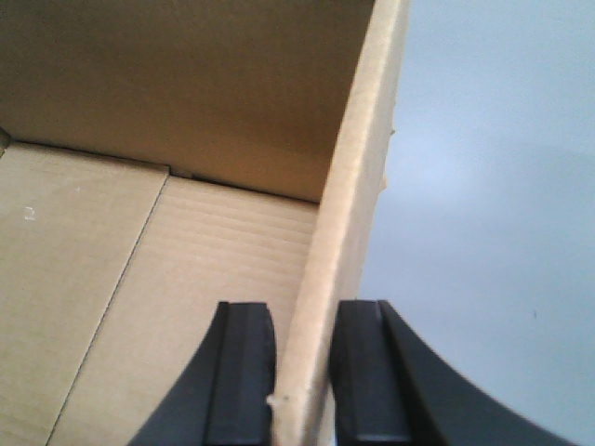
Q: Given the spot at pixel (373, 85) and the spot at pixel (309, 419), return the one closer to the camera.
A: The spot at pixel (309, 419) is in front.
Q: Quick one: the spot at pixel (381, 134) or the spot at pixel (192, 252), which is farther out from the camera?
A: Looks like the spot at pixel (192, 252).
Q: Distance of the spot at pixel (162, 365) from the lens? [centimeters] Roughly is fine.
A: 29 cm.
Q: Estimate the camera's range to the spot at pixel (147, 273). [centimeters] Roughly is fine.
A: About 32 cm.
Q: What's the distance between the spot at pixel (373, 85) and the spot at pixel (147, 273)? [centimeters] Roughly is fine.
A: Estimated: 25 cm.
